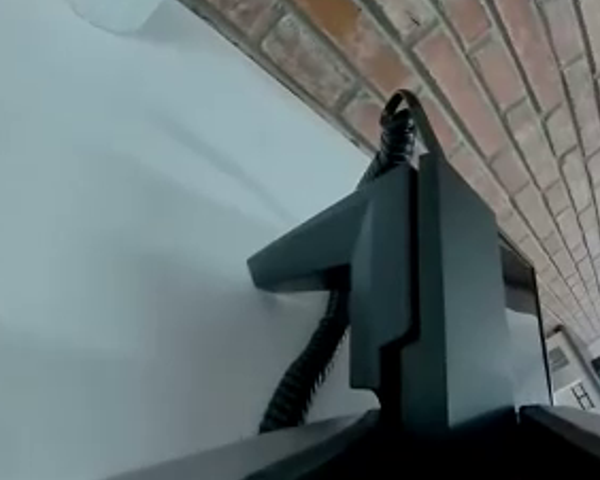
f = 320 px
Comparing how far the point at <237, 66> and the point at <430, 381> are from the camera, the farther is the point at <237, 66>.
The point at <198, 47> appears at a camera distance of 11 in.
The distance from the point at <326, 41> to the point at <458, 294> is 14 in.
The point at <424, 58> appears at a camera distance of 14 in.
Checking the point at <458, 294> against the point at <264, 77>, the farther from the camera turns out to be the point at <264, 77>.
